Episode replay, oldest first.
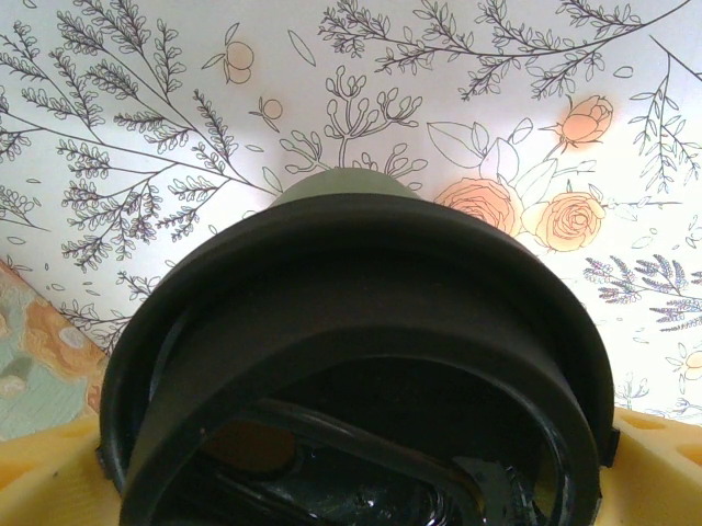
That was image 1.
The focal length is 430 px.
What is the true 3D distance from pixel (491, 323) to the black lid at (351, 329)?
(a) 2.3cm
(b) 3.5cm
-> a
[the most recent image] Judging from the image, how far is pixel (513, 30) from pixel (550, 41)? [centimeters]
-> 1.4cm
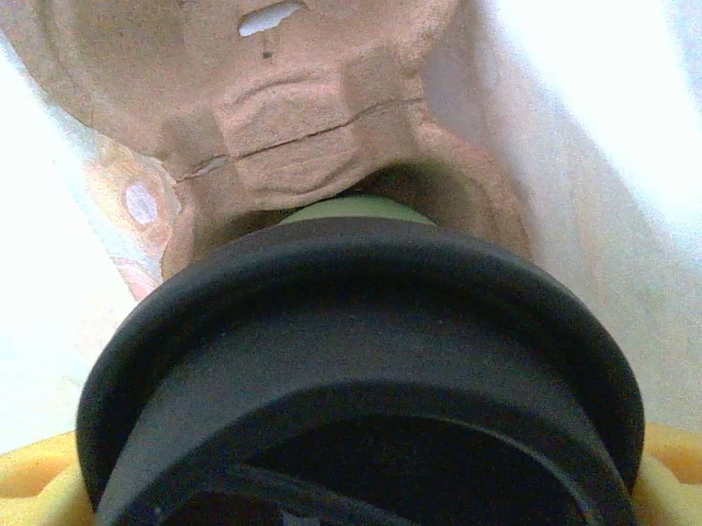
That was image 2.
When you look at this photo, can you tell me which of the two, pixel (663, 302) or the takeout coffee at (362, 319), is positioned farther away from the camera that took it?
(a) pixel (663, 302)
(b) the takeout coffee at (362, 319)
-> a
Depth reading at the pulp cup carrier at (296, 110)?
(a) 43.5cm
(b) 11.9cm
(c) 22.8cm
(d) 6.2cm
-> b
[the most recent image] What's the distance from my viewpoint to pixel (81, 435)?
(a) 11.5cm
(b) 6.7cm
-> b
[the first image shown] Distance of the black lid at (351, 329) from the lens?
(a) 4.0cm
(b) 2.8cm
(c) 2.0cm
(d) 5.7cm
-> d
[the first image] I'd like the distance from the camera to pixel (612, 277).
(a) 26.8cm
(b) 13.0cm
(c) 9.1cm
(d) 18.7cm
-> d
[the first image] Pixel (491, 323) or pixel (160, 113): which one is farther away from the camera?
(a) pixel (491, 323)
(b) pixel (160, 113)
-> b
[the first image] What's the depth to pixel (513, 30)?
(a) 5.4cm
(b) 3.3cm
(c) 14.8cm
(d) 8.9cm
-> c
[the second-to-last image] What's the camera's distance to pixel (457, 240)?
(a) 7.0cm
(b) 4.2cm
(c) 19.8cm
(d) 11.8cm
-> a
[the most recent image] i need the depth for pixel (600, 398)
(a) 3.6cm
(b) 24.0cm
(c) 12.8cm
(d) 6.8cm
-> d
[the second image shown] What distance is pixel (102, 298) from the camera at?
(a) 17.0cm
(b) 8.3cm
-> a
